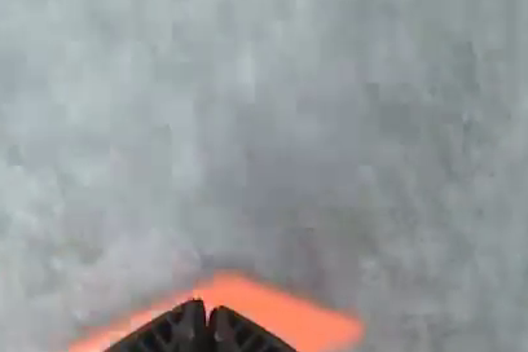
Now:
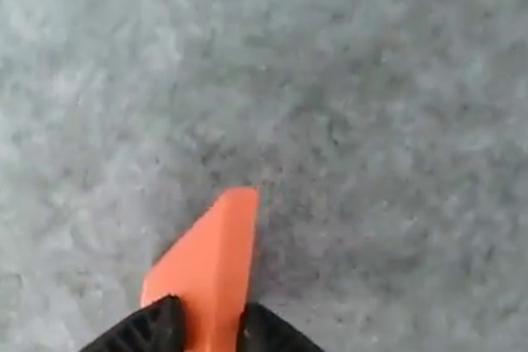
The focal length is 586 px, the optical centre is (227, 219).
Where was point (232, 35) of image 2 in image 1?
[257, 179]
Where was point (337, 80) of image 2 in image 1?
[327, 233]
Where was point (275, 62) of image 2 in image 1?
[284, 208]
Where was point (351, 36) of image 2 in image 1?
[344, 204]
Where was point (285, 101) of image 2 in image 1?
[284, 238]
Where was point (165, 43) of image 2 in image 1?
[204, 171]
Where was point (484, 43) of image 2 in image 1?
[438, 235]
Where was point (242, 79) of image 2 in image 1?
[256, 213]
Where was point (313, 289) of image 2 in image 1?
out of view
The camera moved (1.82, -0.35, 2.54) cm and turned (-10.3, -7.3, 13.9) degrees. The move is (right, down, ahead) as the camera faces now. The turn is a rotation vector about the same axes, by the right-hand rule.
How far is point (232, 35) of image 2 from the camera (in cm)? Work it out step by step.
In image 1: (257, 179)
Lens distortion: small
Without the rotation = (257, 179) rotated by (10.3, 7.3, -13.9) degrees = (310, 55)
Disparity in x = 310 - 232 = 78 px
Pixels from centre = 310 - 227 = 83 px
Depth = (focal length * move right - pixels from centre * move ahead) / disparity = (586 * 1.82 - 83 * 2.54) / 78 = (1066.52 - 210.82) / 78 = 855.7 / 78 = 11.0 cm
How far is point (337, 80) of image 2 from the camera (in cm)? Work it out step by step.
In image 1: (327, 233)
Lens distortion: small
Without the rotation = (327, 233) rotated by (10.3, 7.3, -13.9) degrees = (395, 91)
Disparity in x = 395 - 337 = 58 px
Pixels from centre = 395 - 227 = 168 px
Depth = (focal length * move right - pixels from centre * move ahead) / disparity = (586 * 1.82 - 168 * 2.54) / 58 = (1066.52 - 426.72) / 58 = 639.8 / 58 = 11.0 cm
